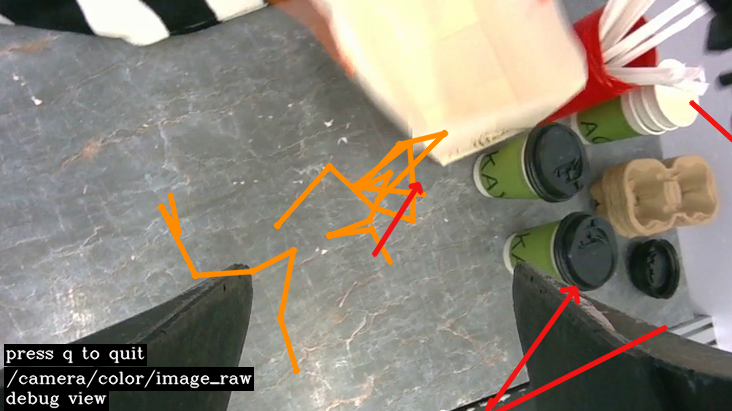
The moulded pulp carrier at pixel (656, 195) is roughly 10.5 cm across.
